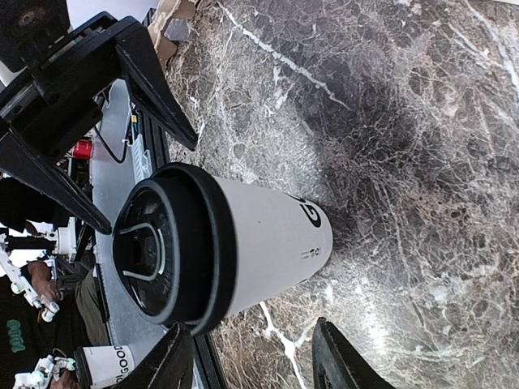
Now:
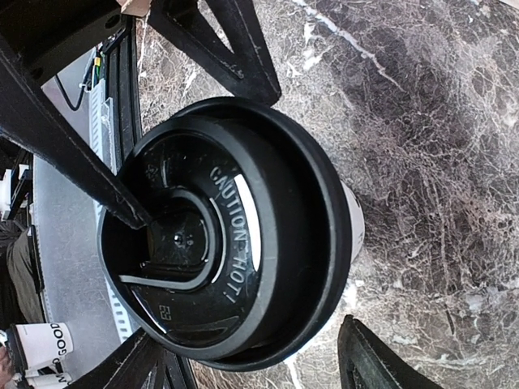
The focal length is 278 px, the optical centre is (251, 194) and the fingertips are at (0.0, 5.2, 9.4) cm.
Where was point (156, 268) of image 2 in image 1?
[142, 267]
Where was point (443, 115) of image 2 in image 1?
[386, 123]
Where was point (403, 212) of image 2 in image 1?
[361, 216]
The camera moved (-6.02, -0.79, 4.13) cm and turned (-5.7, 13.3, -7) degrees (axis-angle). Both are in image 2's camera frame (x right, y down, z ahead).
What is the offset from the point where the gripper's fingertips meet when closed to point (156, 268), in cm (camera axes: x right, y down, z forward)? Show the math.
Match in image 1: (142, 267)
Lens distortion: too large to triangulate
Depth ≈ 8.1 cm
Right of the camera ≈ -3.0 cm
Down from the camera ≈ 2.3 cm
Offset = (right, down, depth) - fingertips = (-3.0, 2.3, 8.1) - (0.0, 5.2, 9.4) = (-3.0, -2.9, -1.3) cm
Would closing now pinch that exact spot? no
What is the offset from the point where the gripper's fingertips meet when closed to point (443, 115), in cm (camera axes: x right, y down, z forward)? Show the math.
Match in image 1: (386, 123)
Lens distortion: too large to triangulate
Depth ≈ 13.4 cm
Right of the camera ≈ 11.5 cm
Down from the camera ≈ -4.7 cm
Offset = (right, down, depth) - fingertips = (11.5, -4.7, 13.4) - (0.0, 5.2, 9.4) = (11.5, -9.9, 4.0) cm
Would closing now pinch that exact spot? no
